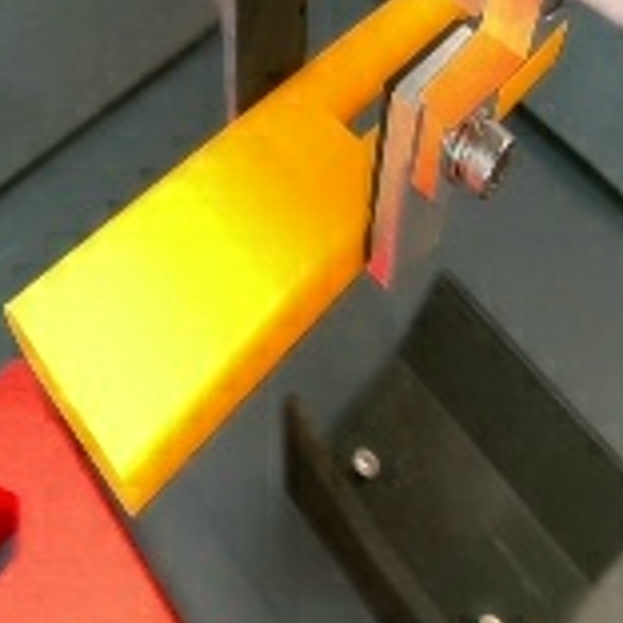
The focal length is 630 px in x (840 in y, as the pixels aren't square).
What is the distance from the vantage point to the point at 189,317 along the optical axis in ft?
0.389

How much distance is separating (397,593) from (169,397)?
0.148m

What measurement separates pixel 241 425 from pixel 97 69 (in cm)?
19.0

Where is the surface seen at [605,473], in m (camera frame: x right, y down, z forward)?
(0.125, 0.052, 0.270)

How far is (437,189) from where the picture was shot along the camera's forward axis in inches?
4.61

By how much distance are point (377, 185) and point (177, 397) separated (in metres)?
0.050

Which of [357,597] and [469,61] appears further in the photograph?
[357,597]

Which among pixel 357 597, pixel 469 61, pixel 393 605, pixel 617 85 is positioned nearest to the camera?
pixel 469 61

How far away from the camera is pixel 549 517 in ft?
0.936

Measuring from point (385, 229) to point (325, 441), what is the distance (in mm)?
182

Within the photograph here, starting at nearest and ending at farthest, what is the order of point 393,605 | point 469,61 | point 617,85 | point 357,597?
1. point 469,61
2. point 393,605
3. point 357,597
4. point 617,85

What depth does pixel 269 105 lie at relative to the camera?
5.77 inches

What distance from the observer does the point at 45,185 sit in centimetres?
36.2

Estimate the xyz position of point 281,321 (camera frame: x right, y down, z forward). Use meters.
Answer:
(-0.006, 0.001, 0.123)

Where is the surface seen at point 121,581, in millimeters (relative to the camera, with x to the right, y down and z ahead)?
(-71, 76, 232)

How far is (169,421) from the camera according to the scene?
0.359 feet

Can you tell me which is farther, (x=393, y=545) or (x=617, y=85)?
(x=617, y=85)

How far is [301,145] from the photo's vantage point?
143mm

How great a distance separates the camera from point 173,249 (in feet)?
0.413

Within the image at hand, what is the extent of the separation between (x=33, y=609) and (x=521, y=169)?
0.307 m

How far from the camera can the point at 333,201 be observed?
0.445 feet

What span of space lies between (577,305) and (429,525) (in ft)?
0.421

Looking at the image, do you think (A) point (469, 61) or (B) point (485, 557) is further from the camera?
(B) point (485, 557)
